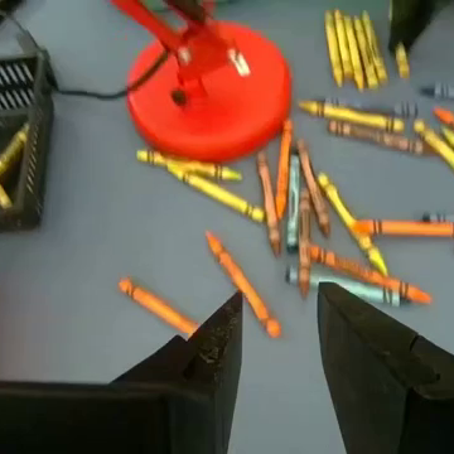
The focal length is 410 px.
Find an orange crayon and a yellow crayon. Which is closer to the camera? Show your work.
Orange crayon: at (235, 273), depth ≈ 29.9 cm
Yellow crayon: at (191, 178), depth ≈ 33.5 cm
Comparison: 29.9 < 33.5
Answer: orange crayon
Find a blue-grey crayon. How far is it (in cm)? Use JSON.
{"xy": [443, 92], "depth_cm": 36.1}
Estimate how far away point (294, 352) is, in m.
0.279
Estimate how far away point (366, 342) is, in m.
0.072
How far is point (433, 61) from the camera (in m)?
0.383
